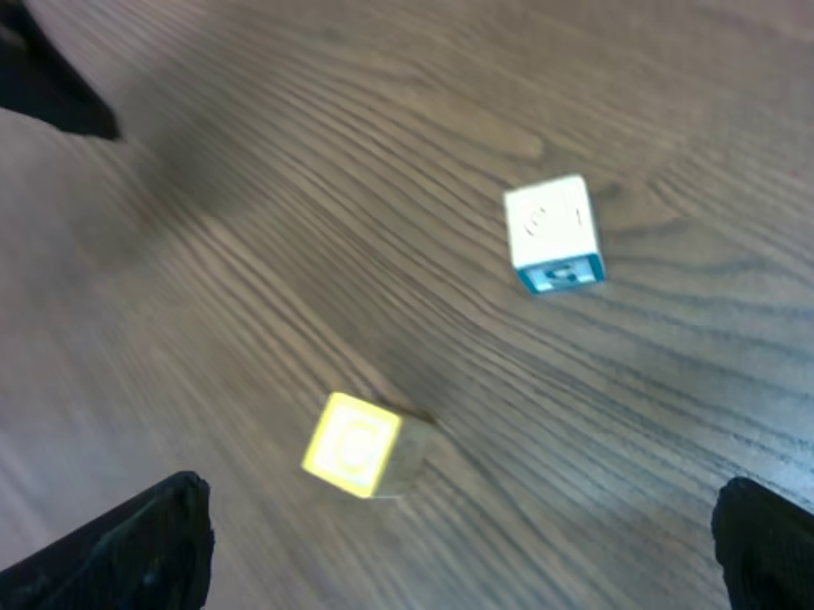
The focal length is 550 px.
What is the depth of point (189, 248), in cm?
29.7
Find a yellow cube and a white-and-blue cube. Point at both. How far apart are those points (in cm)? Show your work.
Yellow cube: at (353, 444), depth: about 19.4 cm
White-and-blue cube: at (551, 234), depth: about 19.4 cm
Difference in the image plane: about 10.2 cm
Depth difference = 19.4 - 19.4 = 0.0 cm
Distance = sqrt(difference in the image plane^2 + depth difference^2) = sqrt(10.2^2 + 0.0^2) = 10.2 cm
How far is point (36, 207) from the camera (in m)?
0.357
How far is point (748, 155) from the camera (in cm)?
21.2
